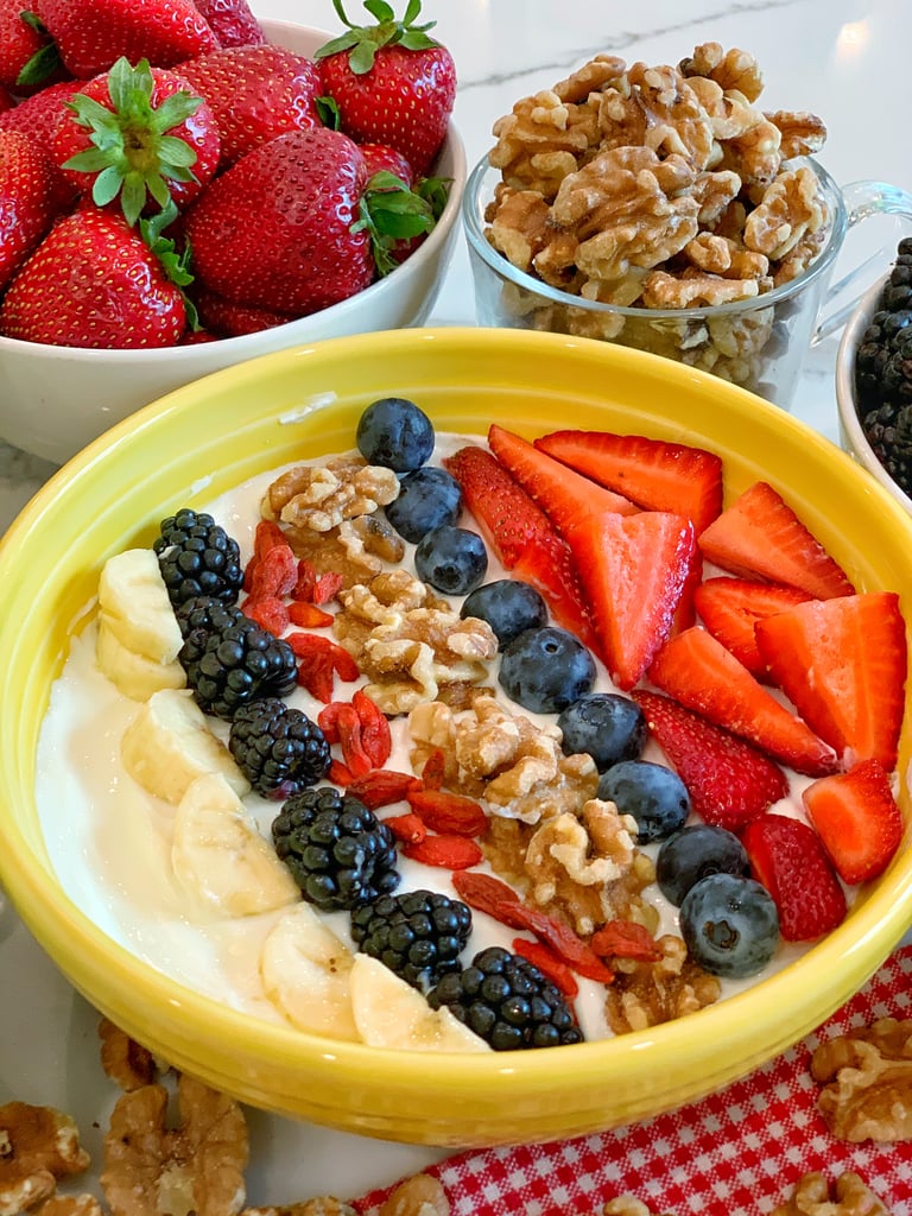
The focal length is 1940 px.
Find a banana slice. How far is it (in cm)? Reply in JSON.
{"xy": [403, 1013], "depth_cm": 31.1}
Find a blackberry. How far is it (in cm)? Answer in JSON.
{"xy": [507, 1002], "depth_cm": 31.0}
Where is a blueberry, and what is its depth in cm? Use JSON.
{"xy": [729, 925], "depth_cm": 32.0}
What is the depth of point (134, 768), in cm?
34.7
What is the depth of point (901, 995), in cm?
34.4
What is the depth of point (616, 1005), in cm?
32.1
